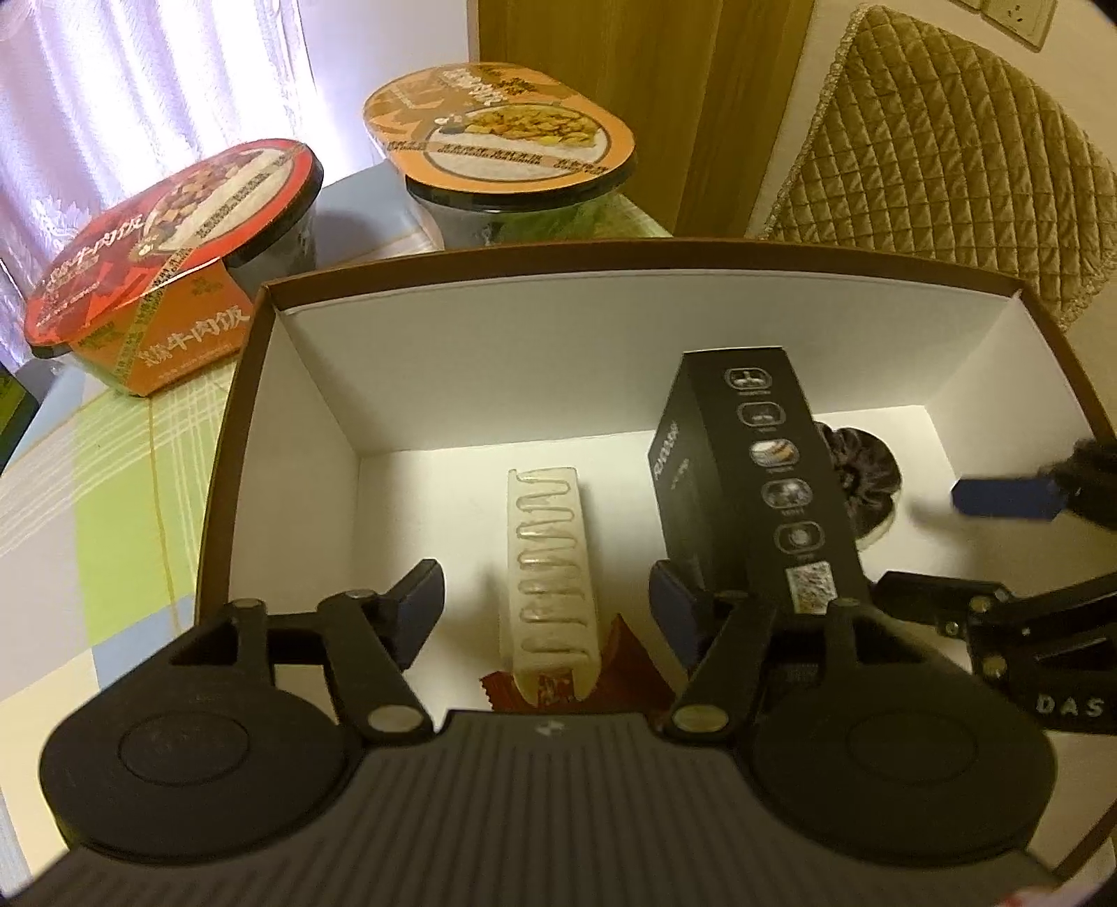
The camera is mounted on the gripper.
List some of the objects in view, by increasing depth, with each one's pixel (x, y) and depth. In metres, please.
1. black cardboard box: [750, 497], 0.150 m
2. white ridged plastic object: [550, 628], 0.155 m
3. red wrapper: [628, 680], 0.176 m
4. dark brown flower-shaped object: [870, 477], 0.202 m
5. white box with brown rim: [378, 416], 0.214 m
6. orange instant rice container: [492, 153], 0.229 m

